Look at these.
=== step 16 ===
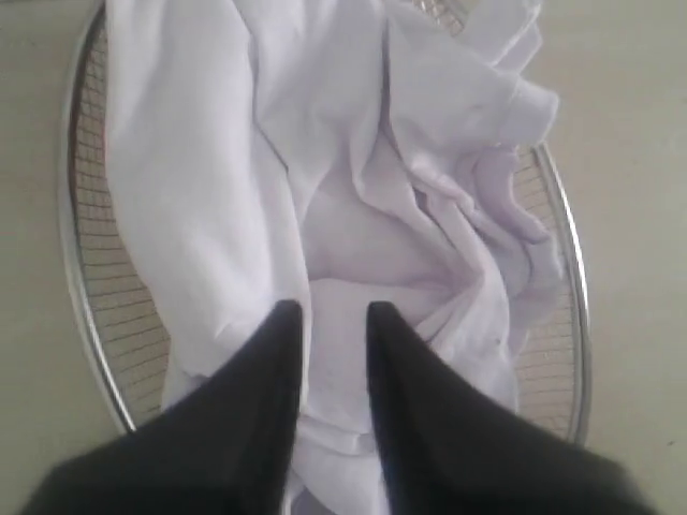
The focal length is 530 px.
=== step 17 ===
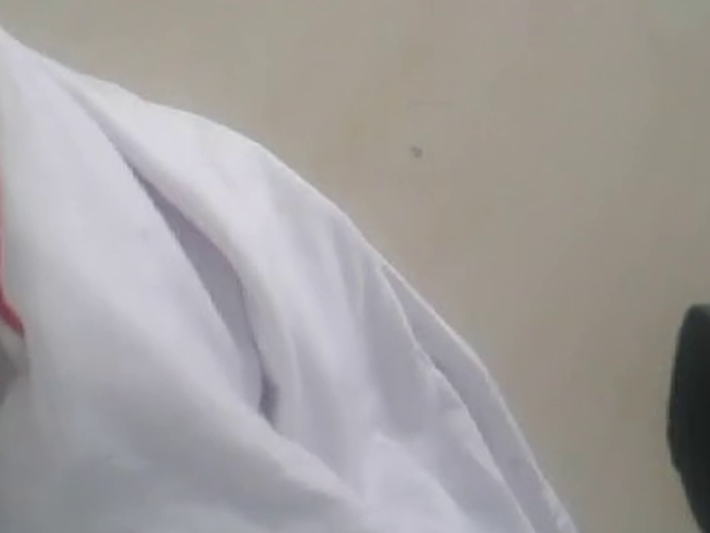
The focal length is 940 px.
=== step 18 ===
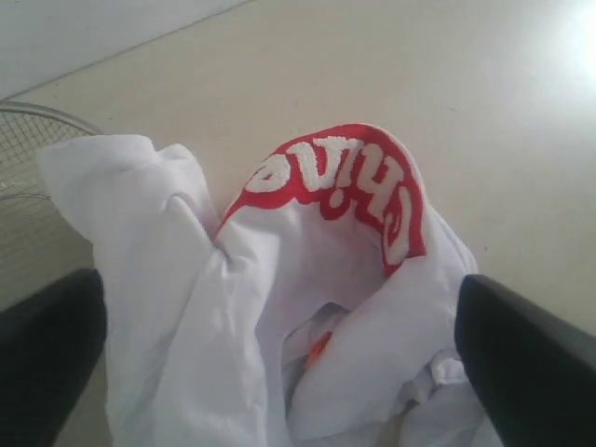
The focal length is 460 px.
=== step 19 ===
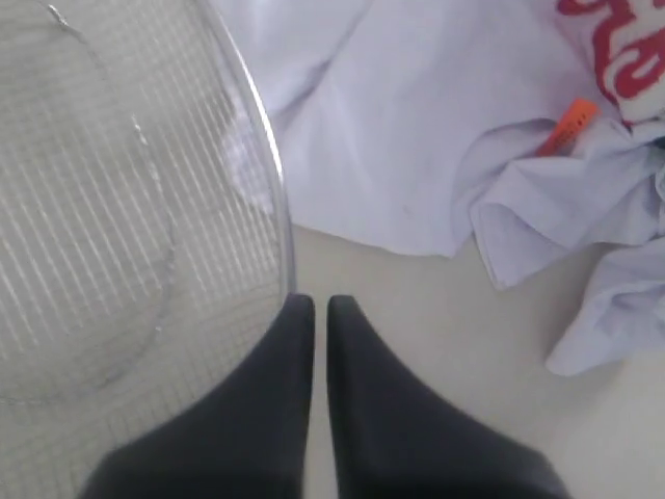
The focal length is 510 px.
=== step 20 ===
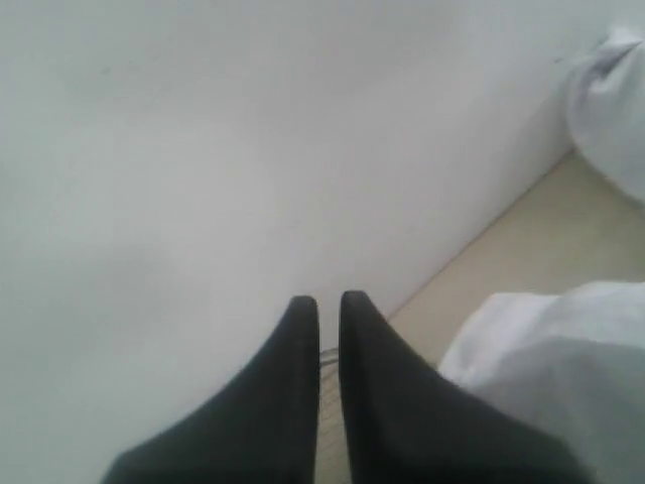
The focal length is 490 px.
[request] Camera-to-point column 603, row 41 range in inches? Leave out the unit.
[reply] 11.3
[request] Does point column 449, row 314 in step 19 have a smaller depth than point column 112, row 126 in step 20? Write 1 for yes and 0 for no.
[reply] 0
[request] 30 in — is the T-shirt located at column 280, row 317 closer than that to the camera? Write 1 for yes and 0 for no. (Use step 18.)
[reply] 1
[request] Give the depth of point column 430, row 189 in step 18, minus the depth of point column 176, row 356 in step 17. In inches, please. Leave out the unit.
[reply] 10.7
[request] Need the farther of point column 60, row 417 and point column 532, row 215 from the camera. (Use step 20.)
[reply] point column 532, row 215
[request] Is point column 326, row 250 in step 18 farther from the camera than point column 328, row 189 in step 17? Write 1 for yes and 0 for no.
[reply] 1
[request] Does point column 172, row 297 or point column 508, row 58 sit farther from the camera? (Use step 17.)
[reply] point column 508, row 58
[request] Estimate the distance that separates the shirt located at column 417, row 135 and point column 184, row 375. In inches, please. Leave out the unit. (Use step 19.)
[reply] 7.8
